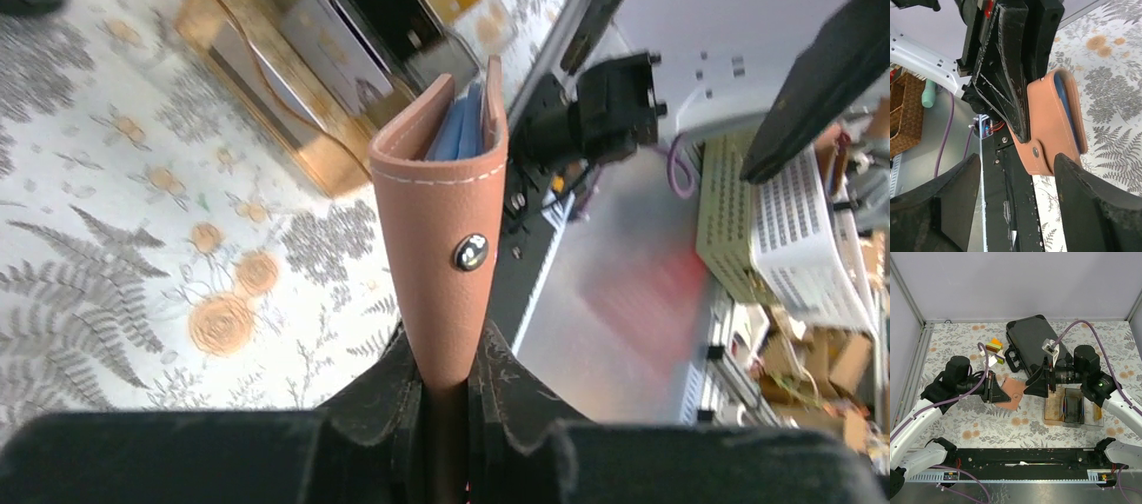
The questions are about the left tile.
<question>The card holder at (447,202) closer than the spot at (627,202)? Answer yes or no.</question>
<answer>Yes.</answer>
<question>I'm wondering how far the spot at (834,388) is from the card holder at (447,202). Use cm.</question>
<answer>375.7 cm</answer>
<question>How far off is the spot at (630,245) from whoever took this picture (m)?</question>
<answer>Somewhere near 0.672 m.</answer>
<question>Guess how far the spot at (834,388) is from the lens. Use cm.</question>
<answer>I'd estimate 290.5 cm.</answer>
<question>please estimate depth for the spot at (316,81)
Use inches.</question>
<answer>Depth: 15.8 in.</answer>
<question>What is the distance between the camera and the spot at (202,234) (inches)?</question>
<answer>Estimated at 13.0 in.</answer>
